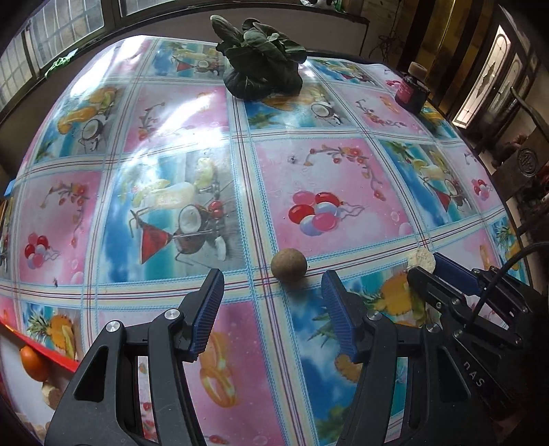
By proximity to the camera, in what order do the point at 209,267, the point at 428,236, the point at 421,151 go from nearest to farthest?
the point at 209,267 → the point at 428,236 → the point at 421,151

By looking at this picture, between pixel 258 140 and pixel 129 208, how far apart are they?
14.0cm

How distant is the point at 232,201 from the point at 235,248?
0.131 ft

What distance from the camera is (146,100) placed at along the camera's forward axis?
0.688 ft

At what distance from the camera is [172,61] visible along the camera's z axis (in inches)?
9.48

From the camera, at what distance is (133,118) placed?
19.8 centimetres

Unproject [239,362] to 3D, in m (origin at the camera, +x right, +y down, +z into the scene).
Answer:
(-0.021, 0.087, 0.113)

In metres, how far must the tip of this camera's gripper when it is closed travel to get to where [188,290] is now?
0.058

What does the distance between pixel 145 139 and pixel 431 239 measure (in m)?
0.321

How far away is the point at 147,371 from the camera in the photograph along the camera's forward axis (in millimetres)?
101

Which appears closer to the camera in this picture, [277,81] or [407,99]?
[277,81]

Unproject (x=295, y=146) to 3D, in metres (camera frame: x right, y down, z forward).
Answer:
(0.023, -0.077, 0.200)

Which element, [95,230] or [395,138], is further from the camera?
[395,138]

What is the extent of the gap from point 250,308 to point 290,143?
6.17 inches

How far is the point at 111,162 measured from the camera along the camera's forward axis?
0.580 ft

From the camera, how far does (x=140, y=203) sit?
0.160 meters

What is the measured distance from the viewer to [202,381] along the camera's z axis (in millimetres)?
104

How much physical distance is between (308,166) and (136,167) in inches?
6.78

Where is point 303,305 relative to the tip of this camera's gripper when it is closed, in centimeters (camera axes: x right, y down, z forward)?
(2.1, 1.9, 0.2)

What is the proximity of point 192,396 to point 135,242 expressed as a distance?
123 mm

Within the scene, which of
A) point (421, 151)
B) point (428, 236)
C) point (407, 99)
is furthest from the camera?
point (407, 99)

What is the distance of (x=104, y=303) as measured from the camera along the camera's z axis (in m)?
0.118

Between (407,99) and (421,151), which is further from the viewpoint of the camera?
(407,99)

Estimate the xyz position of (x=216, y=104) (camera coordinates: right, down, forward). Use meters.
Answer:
(-0.071, -0.154, 0.234)

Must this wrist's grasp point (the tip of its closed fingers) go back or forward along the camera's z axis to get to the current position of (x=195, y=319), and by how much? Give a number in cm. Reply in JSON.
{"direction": "back", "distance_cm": 5.8}

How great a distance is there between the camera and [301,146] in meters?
0.201

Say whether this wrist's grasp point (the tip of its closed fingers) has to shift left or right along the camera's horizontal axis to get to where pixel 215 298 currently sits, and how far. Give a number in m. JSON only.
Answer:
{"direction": "left", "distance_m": 0.028}
